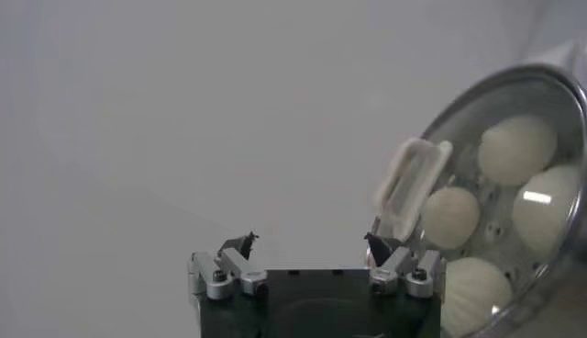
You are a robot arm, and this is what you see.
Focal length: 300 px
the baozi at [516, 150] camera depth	11.6 inches
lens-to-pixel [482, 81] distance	14.2 inches
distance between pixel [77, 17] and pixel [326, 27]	19.3 inches
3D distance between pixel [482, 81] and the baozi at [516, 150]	4.3 inches
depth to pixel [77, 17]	22.5 inches
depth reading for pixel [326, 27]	25.6 inches
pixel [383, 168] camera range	25.6 inches
